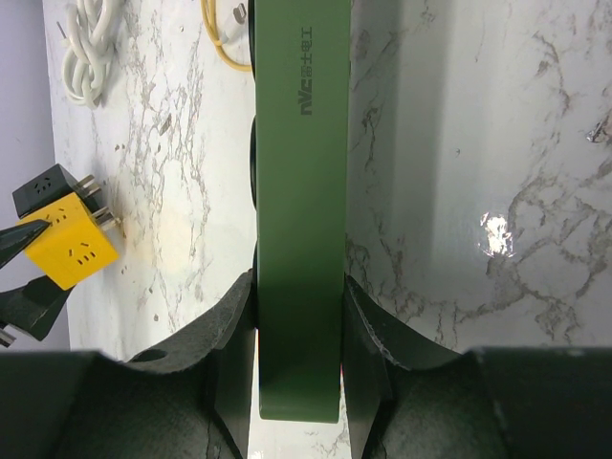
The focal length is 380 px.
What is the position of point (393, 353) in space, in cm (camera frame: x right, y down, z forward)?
(1.8, 2.4, 7.4)

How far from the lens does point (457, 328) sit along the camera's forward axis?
0.128 m

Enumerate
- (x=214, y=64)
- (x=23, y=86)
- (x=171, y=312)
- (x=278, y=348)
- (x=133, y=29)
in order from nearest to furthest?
(x=278, y=348) < (x=214, y=64) < (x=171, y=312) < (x=133, y=29) < (x=23, y=86)

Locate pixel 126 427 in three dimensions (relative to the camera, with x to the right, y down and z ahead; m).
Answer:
(-0.021, 0.023, 0.044)

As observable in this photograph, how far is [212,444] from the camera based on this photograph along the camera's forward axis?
71mm

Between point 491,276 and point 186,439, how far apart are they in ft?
0.326

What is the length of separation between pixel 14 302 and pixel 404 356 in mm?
422

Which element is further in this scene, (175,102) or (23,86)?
(23,86)

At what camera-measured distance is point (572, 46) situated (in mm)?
99

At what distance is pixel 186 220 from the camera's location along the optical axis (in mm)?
275

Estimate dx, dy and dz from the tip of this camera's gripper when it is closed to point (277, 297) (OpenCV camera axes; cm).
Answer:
(-0.7, 0.1, -2.7)

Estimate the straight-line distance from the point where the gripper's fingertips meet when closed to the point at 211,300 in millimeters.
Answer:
126

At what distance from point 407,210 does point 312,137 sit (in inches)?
1.95

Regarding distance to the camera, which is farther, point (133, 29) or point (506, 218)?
point (133, 29)

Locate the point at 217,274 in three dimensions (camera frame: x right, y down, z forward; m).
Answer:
(-0.057, 0.029, 0.247)

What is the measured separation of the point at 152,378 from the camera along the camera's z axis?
0.043 m

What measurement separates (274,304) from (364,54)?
104mm

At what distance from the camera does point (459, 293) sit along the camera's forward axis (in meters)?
0.126

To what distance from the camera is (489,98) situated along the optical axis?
115mm

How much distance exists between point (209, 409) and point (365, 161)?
11.2cm

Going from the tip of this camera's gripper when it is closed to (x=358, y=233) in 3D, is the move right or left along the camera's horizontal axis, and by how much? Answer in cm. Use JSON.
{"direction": "right", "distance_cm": 2.4}

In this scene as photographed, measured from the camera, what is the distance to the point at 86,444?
0.036m

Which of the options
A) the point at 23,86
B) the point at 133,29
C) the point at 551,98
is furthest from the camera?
the point at 23,86

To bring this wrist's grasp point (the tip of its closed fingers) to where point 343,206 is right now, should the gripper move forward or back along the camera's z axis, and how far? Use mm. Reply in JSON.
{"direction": "back", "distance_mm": 34}

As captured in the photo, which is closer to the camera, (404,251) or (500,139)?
(500,139)

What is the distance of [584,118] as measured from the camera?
9.8cm
